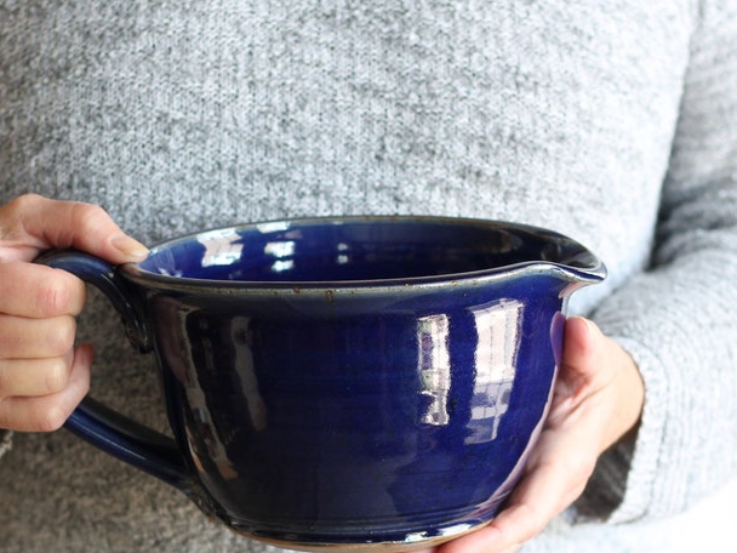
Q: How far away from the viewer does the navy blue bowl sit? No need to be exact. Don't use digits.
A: twenty-three inches
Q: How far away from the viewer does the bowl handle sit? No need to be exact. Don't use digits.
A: twenty-seven inches
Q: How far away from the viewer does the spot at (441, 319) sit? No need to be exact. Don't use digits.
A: twenty-three inches
